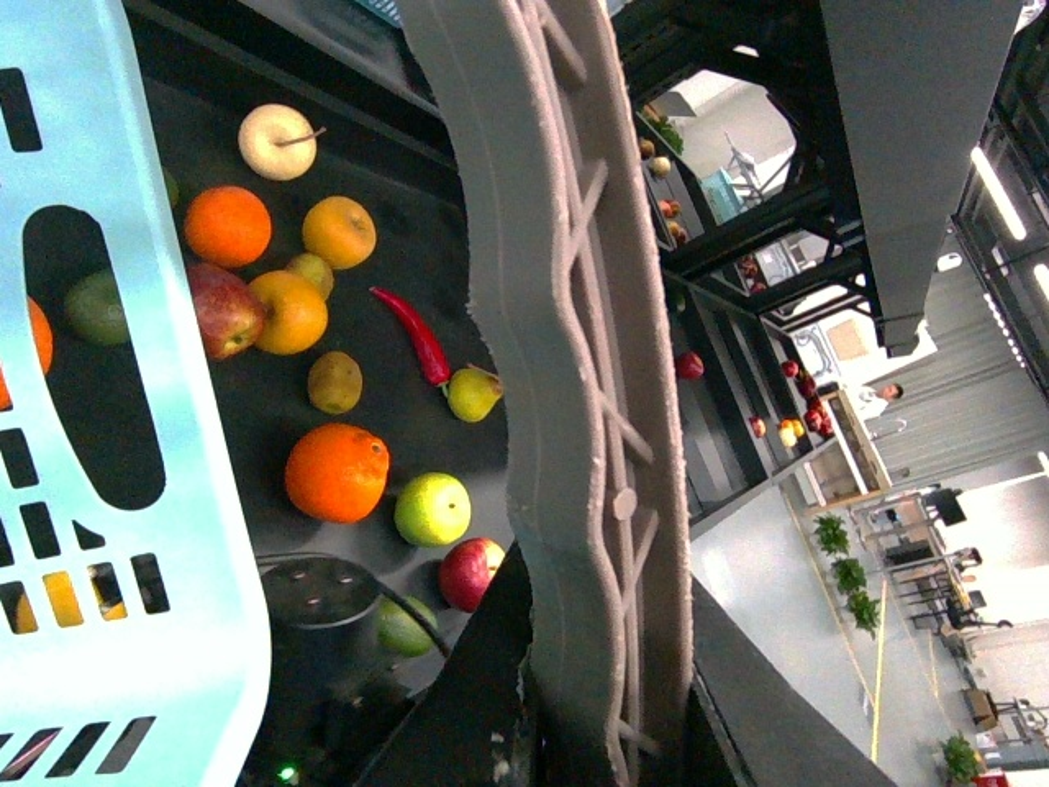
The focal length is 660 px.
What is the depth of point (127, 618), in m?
0.220
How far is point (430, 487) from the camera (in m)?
0.684
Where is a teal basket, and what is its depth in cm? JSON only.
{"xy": [140, 692], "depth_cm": 21.7}
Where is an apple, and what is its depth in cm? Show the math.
Position in the image: (467, 569)
Opposite edges: (449, 604), (484, 537)
Span in the image = √((484 − 449)² + (604 − 537)²) = 76 px
Physical span ≈ 7.9 cm
Distance from the camera = focal length × physical span / span in the image = 660 × 7.9 / 76 = 68.6 cm
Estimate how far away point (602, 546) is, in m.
0.060
